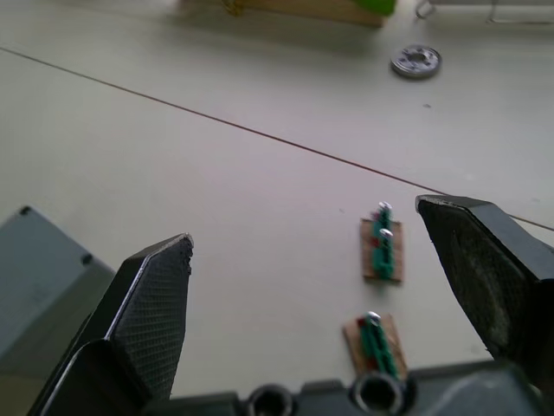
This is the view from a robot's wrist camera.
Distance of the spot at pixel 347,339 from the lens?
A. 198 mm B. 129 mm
A. 198 mm
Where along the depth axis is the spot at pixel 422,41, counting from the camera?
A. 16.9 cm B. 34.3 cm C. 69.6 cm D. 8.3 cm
B. 34.3 cm
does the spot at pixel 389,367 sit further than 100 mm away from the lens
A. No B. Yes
B. Yes
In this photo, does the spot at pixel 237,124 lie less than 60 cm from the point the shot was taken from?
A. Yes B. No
A. Yes
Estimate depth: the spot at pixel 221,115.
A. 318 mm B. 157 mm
A. 318 mm
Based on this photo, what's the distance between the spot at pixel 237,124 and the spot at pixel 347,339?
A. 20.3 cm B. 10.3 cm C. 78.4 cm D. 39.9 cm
A. 20.3 cm
